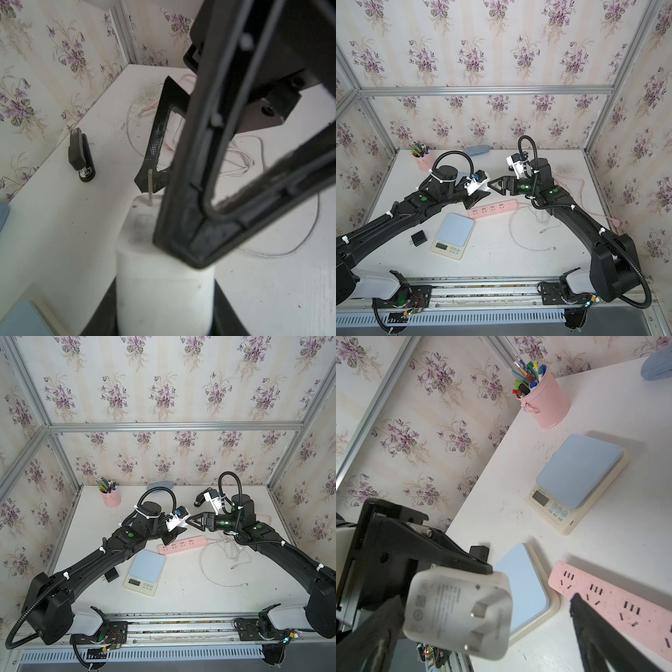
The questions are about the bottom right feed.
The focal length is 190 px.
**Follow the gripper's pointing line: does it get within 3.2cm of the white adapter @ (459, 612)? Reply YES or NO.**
YES

